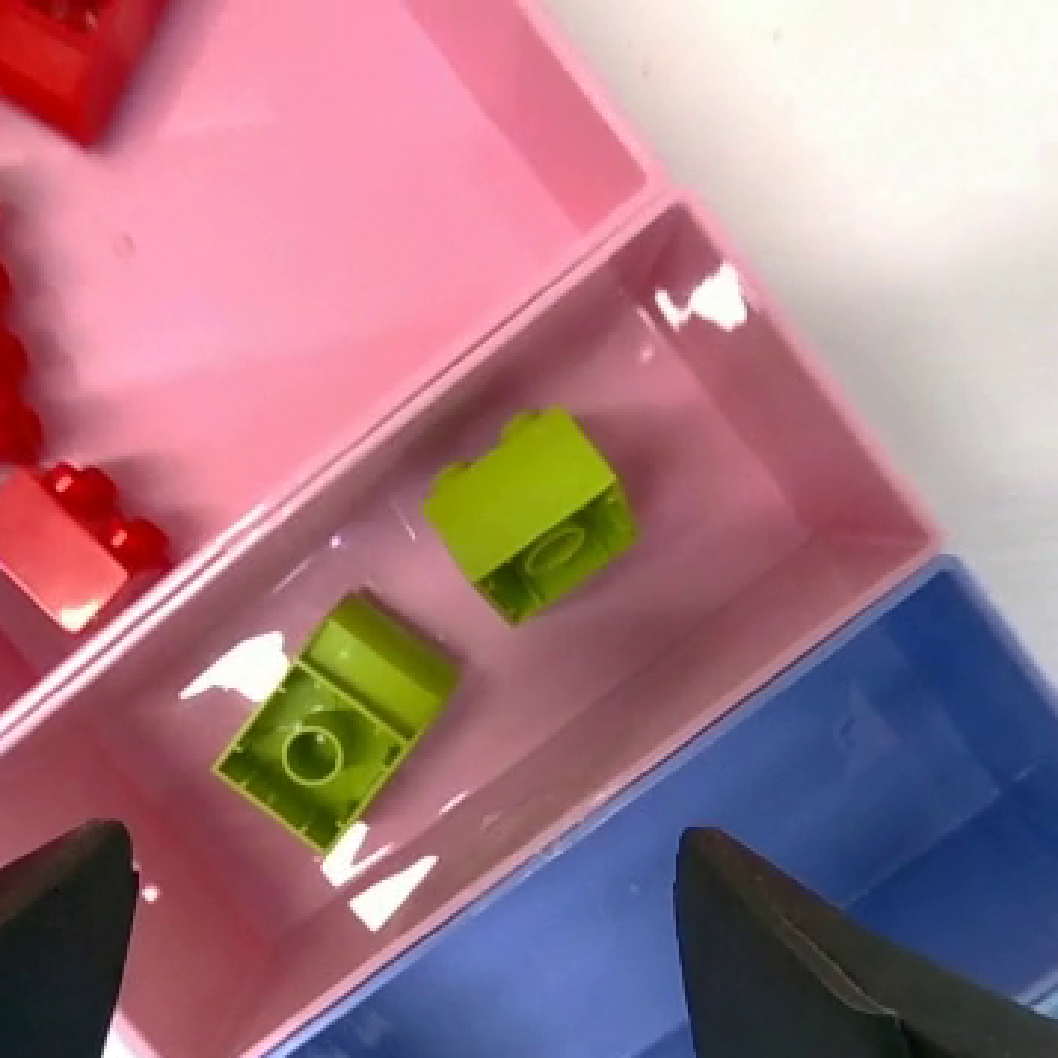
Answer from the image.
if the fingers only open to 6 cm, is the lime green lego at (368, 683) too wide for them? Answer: No
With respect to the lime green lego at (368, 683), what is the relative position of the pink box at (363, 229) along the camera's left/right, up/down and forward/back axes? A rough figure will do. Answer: Left by 0 cm, up by 10 cm, forward by 1 cm
